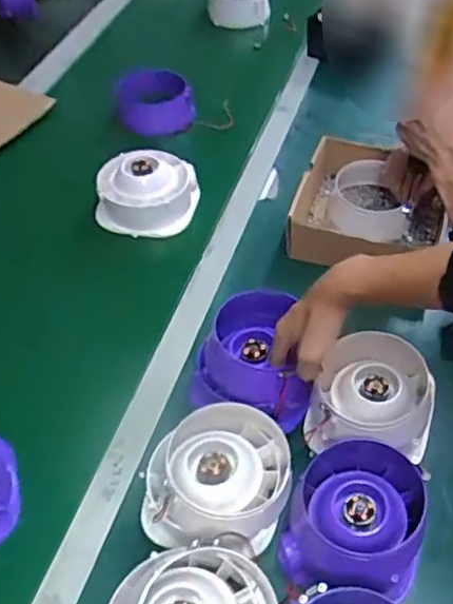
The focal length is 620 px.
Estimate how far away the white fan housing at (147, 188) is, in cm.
89.6
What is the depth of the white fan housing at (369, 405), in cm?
67.0
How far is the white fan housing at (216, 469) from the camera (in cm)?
60.1
